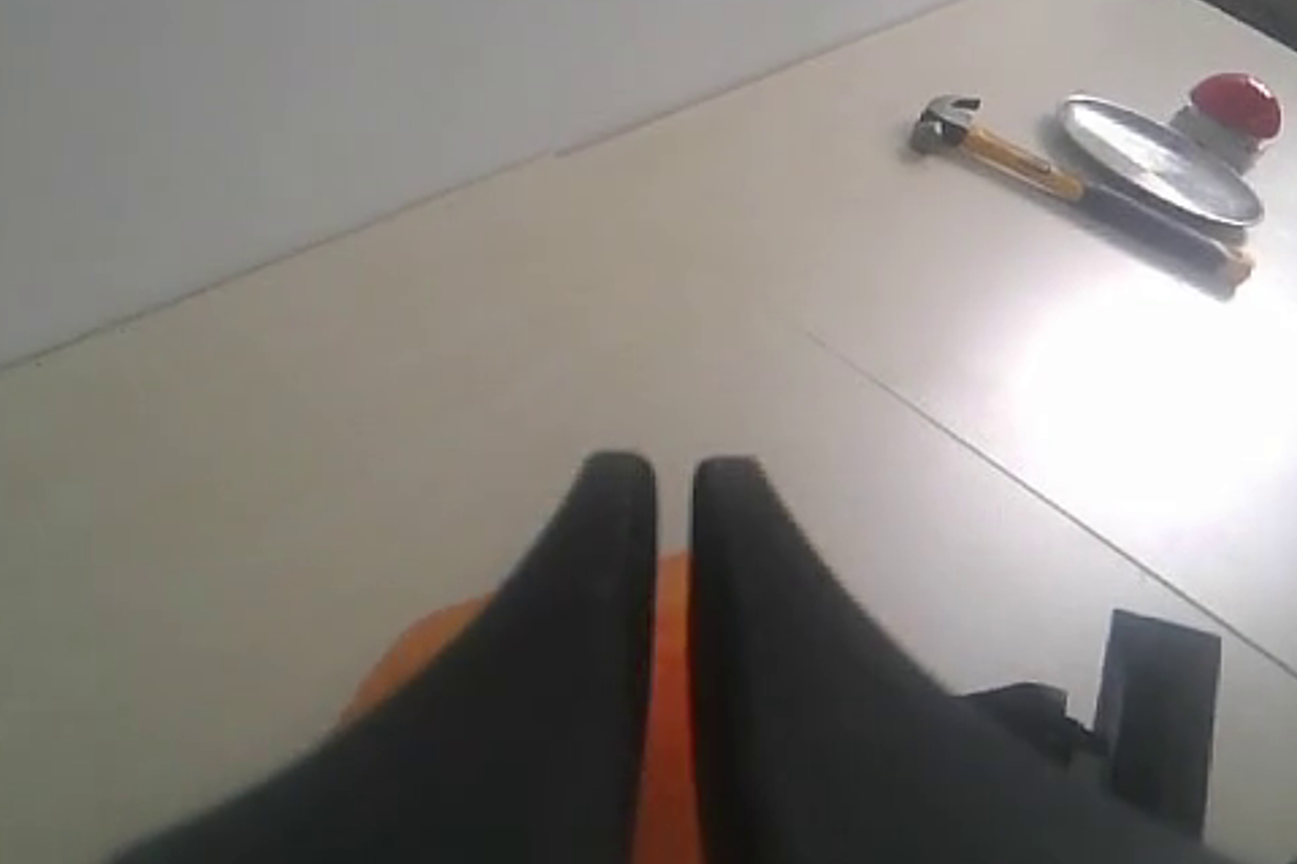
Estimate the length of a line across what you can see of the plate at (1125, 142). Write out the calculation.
True span ≈ 17.5 cm
Edge pixels: (1063, 109), (1260, 216)
Apparent span = √((1260 - 1063)² + (216 - 109)²) = 224 px
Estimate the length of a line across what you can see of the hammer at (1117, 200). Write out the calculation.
True span ≈ 26.4 cm
Edge pixels: (922, 113), (1253, 261)
Apparent span = √((1253 - 922)² + (261 - 113)²) = 363 px
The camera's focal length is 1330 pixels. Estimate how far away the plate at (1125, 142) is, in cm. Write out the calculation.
Distance from the camera = focal length × true span / apparent span = 1330 × 17.5 / 224 = 103.9 cm
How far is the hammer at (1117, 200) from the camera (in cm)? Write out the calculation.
Distance from the camera = focal length × true span / apparent span = 1330 × 26.4 / 363 = 96.7 cm
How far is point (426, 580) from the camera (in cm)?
49.0
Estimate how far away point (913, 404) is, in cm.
69.3
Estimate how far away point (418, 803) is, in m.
0.062
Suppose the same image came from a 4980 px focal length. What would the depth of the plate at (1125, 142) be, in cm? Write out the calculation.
Distance from the camera = focal length × true span / apparent span = 4980 × 17.5 / 224 = 389.1 cm
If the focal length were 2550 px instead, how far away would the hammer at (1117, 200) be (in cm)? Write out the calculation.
Distance from the camera = focal length × true span / apparent span = 2550 × 26.4 / 363 = 185.5 cm
